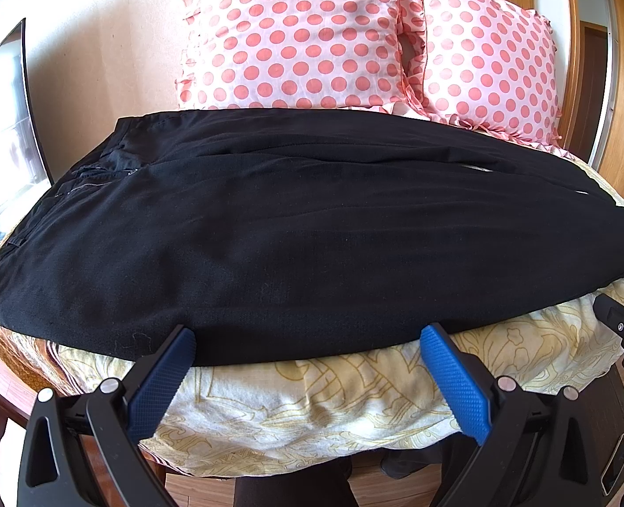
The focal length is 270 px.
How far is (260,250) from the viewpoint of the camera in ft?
0.497

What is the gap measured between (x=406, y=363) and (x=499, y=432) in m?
0.064

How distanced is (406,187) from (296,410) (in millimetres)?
185

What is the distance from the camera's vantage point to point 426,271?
139 mm

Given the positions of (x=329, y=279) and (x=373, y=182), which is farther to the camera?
(x=373, y=182)

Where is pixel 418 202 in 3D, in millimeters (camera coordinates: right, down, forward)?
(80, -38, 189)

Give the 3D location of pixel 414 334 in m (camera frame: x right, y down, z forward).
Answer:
(0.046, 0.037, 0.112)

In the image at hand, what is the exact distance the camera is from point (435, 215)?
0.177m

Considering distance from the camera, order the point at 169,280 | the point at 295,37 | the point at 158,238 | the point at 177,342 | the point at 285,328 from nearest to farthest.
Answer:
the point at 177,342, the point at 285,328, the point at 169,280, the point at 158,238, the point at 295,37

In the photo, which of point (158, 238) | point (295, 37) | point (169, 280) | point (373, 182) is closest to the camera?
point (169, 280)

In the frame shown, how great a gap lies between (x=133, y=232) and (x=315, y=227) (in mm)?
129

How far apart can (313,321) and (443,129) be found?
322 mm

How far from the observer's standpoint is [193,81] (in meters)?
0.453

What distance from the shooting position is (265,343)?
10.7 centimetres

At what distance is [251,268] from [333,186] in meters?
0.104

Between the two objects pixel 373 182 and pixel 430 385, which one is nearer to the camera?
pixel 430 385

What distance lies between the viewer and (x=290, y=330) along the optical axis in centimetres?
11.2

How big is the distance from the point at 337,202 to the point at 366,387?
12.8 centimetres

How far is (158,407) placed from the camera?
6.9 cm

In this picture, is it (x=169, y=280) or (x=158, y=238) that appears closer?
(x=169, y=280)

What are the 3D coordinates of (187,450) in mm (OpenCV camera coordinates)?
(-81, 129, 128)

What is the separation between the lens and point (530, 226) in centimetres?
16.8

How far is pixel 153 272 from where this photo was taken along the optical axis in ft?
0.446
